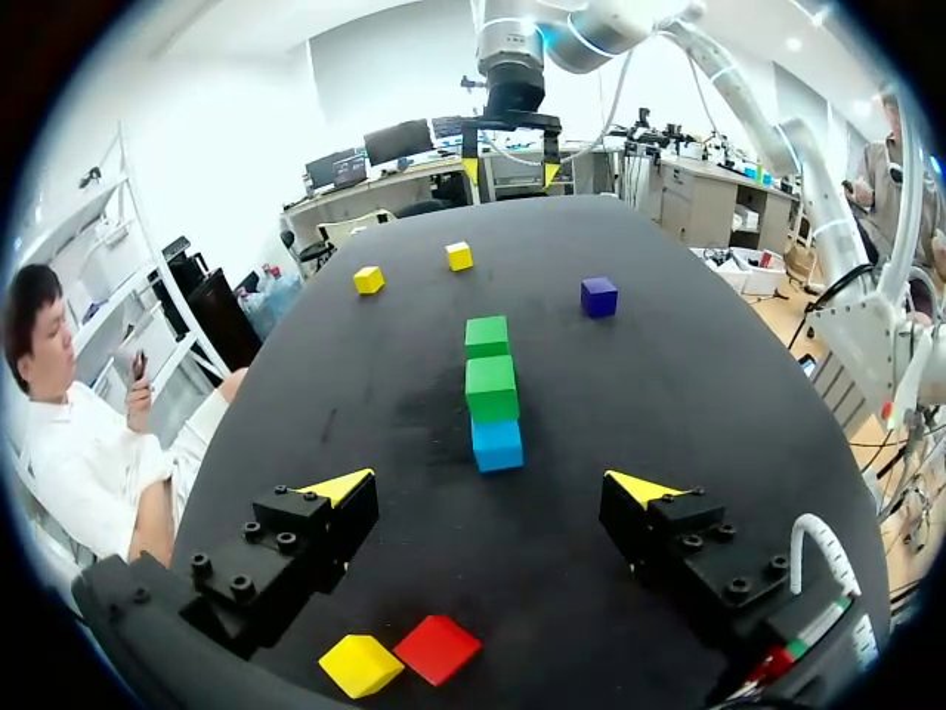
Operator: If the photo were a map with north at the top, would the yellow cube seen at (370, 280) be south of the blue cube seen at (497, 440)?
Robot: No
Operator: If a sideways scanning beam hits the purple cube seen at (599, 295) after the yellow cube seen at (370, 280), is it travelling toward the left or right?
Robot: Right
